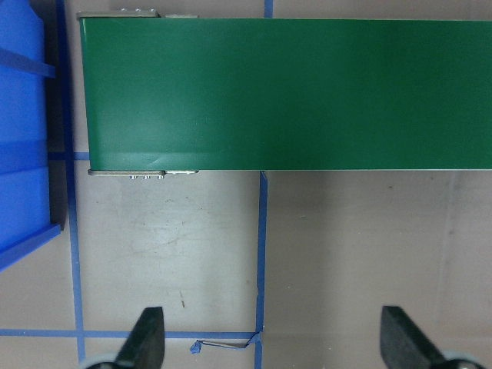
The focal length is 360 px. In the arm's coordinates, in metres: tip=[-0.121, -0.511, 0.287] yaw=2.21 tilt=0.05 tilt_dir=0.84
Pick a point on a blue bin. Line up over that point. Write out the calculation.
Blue bin: pixel (26, 228)
Where the gripper would land: (255, 195)
Offset right in the picture ≈ -0.251 m
Offset up in the picture ≈ -0.021 m
Picture right, in the arm's axes = (cos(yaw), sin(yaw)) = (cos(2.21), sin(2.21)) = (-0.597, 0.803)
Picture up, in the arm's axes = (-sin(yaw), cos(yaw)) = (-0.803, -0.597)
Move = offset right × picture right + offset up × picture up = -0.251 × (-0.597, 0.803) + (-0.021) × (-0.803, -0.597) = (0.167, -0.189) m
New position = tip + move = (-0.121, -0.511) + (0.167, -0.189) = (0.046, -0.700) m
Length of the move = √(0.167² + (-0.189)²) = 0.252 m
Already lined up (within 0.02 m)? 0.252 ≥ 0.02, so no
